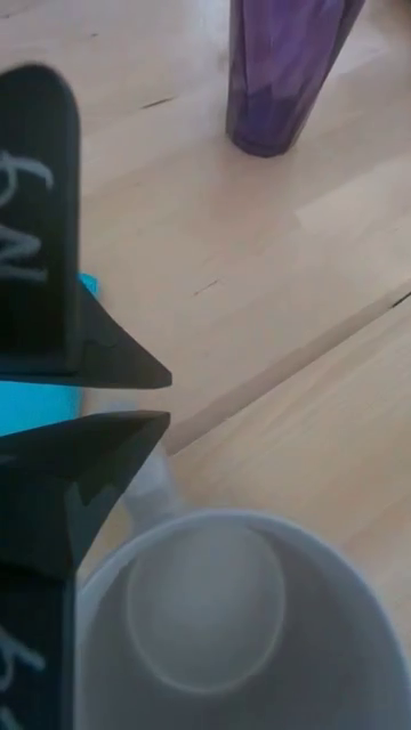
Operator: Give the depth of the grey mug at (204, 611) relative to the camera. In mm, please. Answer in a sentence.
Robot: I'd estimate 192 mm.
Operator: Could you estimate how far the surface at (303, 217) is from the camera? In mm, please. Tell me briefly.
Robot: Maybe 299 mm.
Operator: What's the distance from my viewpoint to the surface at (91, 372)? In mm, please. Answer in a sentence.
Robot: The surface at (91, 372) sits about 64 mm away.
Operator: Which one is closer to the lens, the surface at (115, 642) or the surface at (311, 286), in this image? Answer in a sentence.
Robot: I'd say the surface at (115, 642).
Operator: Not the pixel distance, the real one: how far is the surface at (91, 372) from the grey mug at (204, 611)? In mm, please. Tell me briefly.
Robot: Roughly 182 mm in a straight line.
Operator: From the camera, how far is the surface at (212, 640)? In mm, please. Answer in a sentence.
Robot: I'd estimate 189 mm.
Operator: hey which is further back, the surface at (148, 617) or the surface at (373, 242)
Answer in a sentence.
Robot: It would be the surface at (373, 242).
